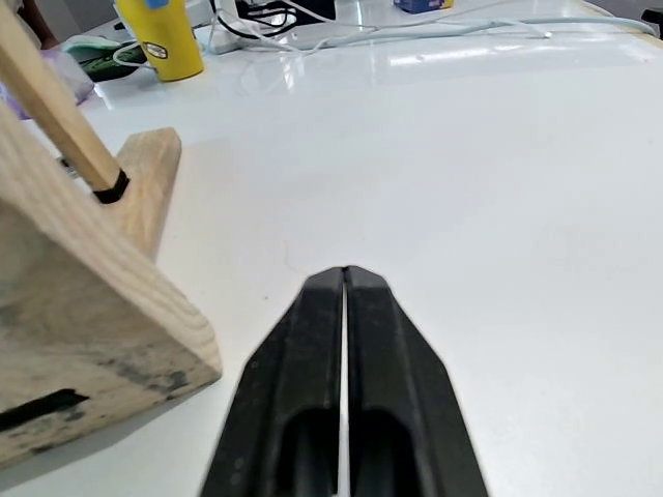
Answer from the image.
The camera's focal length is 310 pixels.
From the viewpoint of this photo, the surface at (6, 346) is 8.6 cm away.
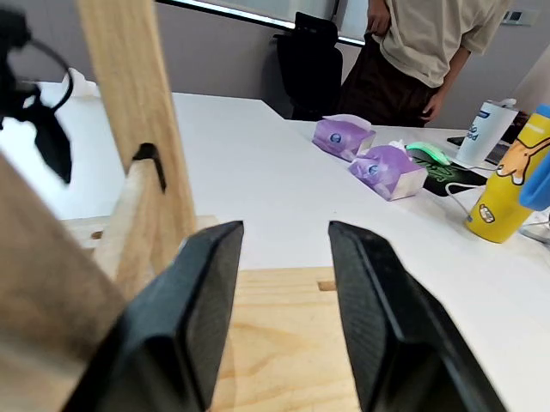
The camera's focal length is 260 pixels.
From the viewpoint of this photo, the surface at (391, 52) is 101.1 cm away.
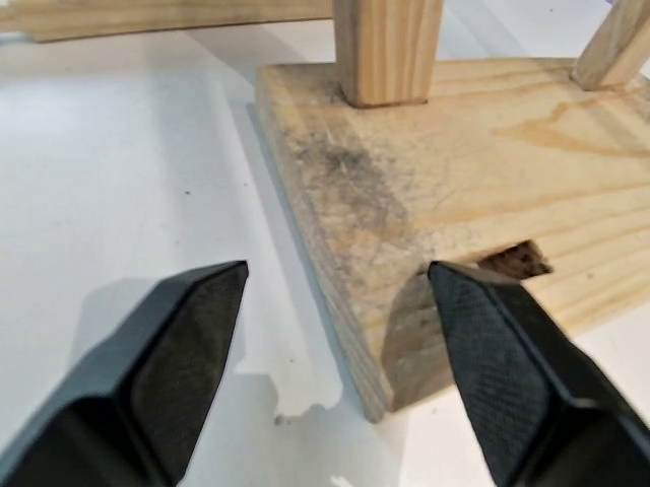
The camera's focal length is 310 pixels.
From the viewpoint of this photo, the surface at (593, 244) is 11.9 cm away.
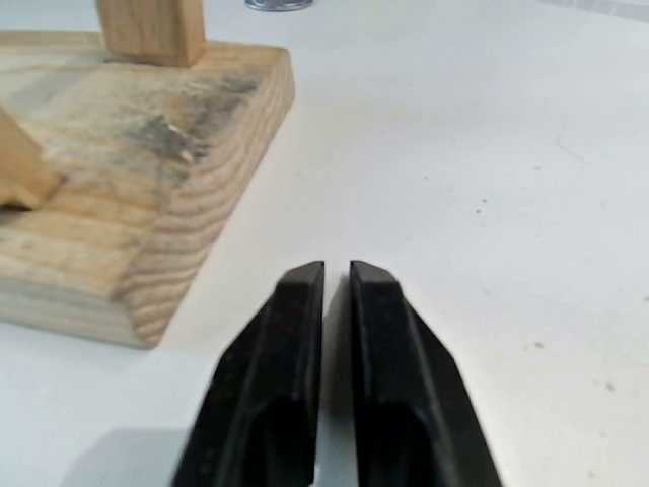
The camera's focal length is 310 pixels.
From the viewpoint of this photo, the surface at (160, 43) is 13.6 cm away.
